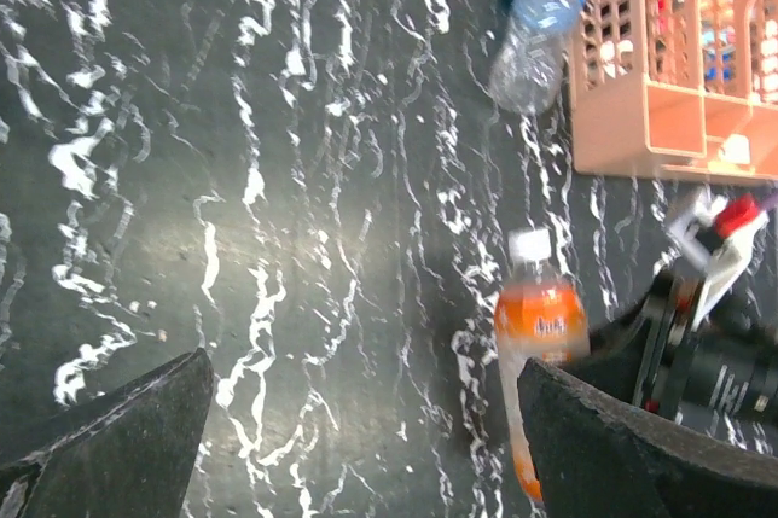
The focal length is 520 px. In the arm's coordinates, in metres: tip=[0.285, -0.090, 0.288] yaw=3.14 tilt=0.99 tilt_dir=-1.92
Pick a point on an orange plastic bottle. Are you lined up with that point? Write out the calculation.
Orange plastic bottle: at (539, 310)
Spot straight below the gripper: (205, 330)
Gap right in the image: about 0.218 m
Gap up in the image: about 0.014 m
Image right, in the arm's axes = (cos(yaw), sin(yaw)) = (cos(3.14), sin(3.14)) = (-1.000, 0.002)
Image up, in the arm's axes = (-sin(yaw), cos(yaw)) = (-0.002, -1.000)
Move = gap right * image right + gap up * image up = 0.218 * (-1.000, 0.002) + 0.014 * (-0.002, -1.000) = (-0.218, -0.014) m
New position = tip + move = (0.285, -0.090) + (-0.218, -0.014) = (0.067, -0.104) m
Distance to move = sqrt((-0.218)^2 + (-0.014)^2) = 0.218 m
Lined up (within 0.02 m)? 0.218 >= 0.02, so no
